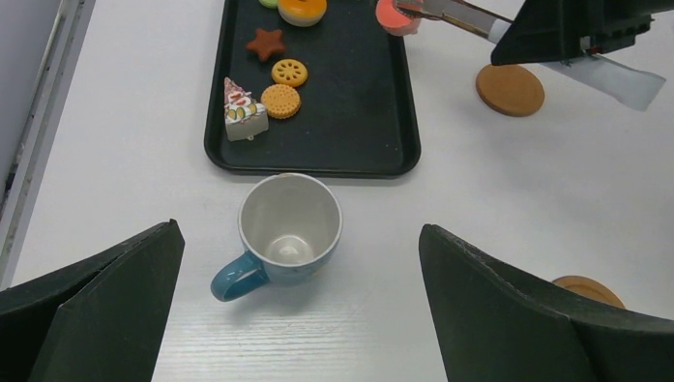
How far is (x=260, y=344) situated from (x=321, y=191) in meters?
0.153

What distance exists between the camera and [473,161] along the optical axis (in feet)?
1.651

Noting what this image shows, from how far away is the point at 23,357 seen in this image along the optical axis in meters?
0.066

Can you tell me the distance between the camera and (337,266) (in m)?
0.423

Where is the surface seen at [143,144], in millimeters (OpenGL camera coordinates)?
(-220, 53, -463)

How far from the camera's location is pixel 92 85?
49.3 cm

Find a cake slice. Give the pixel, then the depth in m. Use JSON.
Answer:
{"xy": [242, 112], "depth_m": 0.452}

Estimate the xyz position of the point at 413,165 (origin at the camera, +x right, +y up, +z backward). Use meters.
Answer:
(0.083, 0.028, -0.468)

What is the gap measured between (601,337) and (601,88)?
0.363 metres

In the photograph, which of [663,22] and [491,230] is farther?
[663,22]

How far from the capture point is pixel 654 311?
1.444 feet

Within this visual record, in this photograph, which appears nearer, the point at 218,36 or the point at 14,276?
the point at 14,276

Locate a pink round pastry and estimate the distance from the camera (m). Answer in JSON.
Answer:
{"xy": [391, 15], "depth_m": 0.489}

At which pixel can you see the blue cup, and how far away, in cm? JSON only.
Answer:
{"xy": [290, 230], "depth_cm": 41.0}

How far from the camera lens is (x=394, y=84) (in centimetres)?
54.4

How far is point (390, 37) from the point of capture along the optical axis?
1.902ft

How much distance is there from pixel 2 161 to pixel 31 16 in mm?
206

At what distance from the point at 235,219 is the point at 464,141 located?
0.941ft

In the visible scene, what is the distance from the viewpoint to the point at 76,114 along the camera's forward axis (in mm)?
472

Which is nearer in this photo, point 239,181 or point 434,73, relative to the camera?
point 239,181
